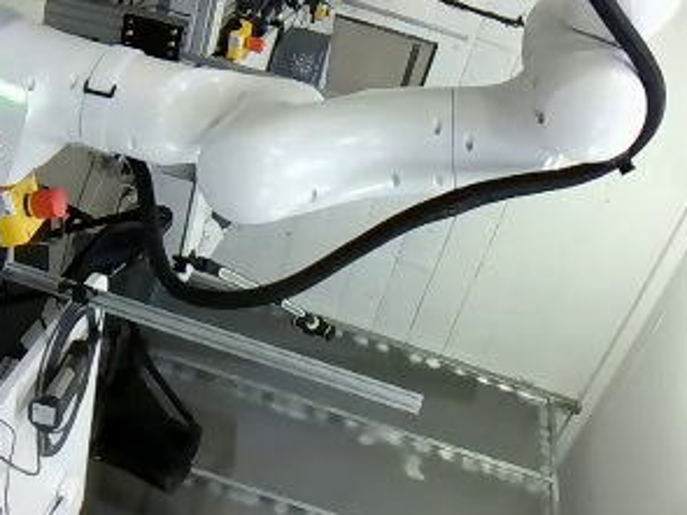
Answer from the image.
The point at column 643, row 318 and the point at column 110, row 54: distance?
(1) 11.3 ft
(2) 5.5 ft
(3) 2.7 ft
(1) 11.3 ft
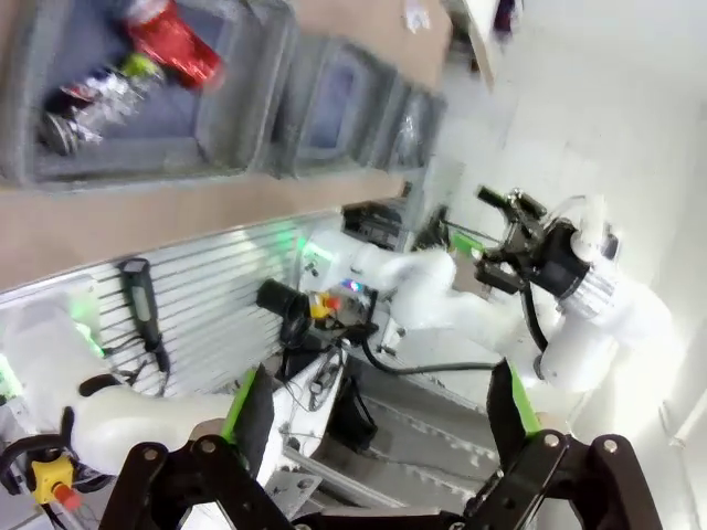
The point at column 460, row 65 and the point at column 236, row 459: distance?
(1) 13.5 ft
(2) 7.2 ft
(1) 13.5 ft
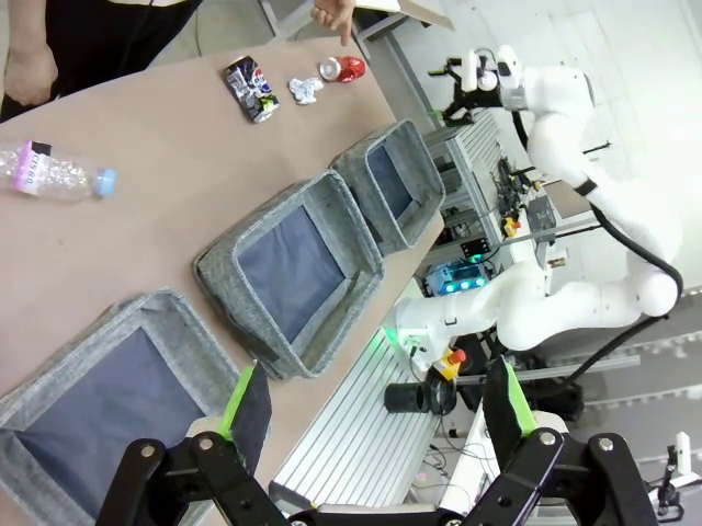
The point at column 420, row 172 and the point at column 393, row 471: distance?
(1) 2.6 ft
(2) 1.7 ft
(1) 2.6 ft
